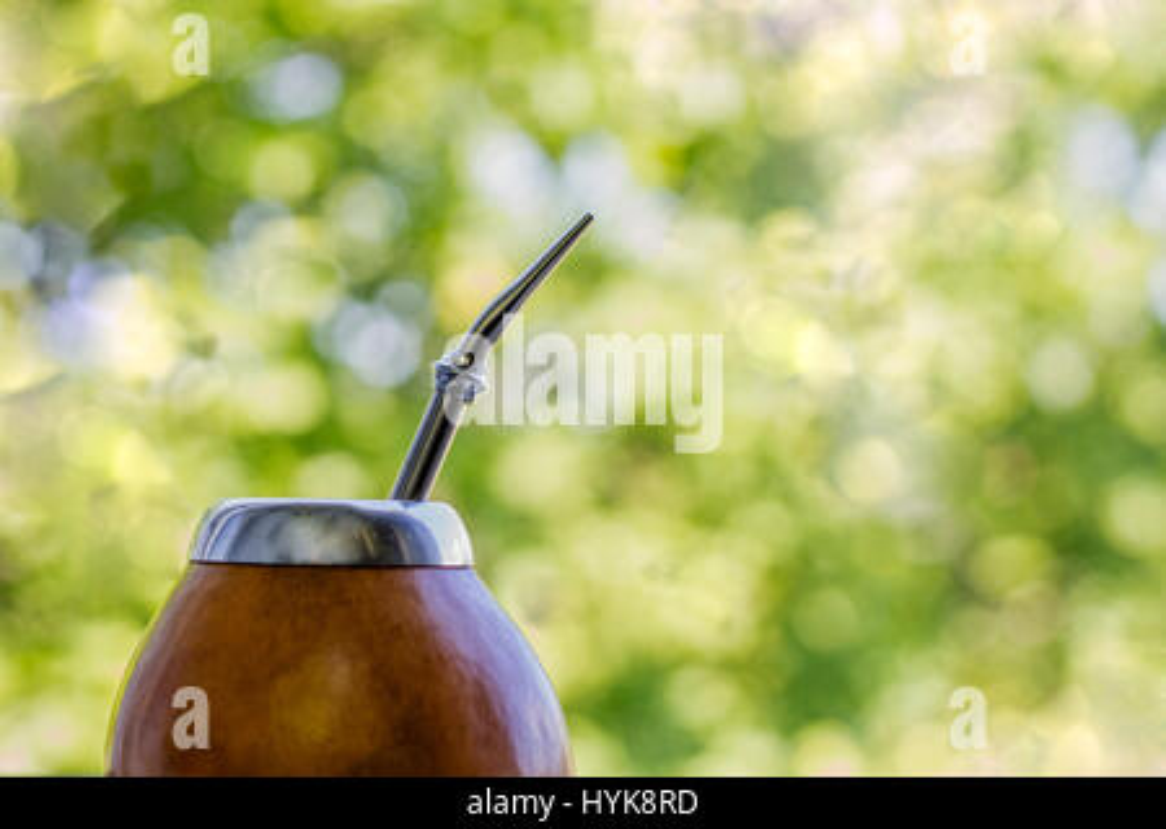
Operator: What's the span of the polished metal collar along its longest direction?
[a] 29 mm
[b] 48 mm
Robot: b
Operator: How much distance lies between the polished metal collar at (332, 534) and the silver bombilla straw at (470, 374), point to point?
[a] 55 mm
[b] 15 mm
[c] 29 mm
[d] 104 mm
Robot: a
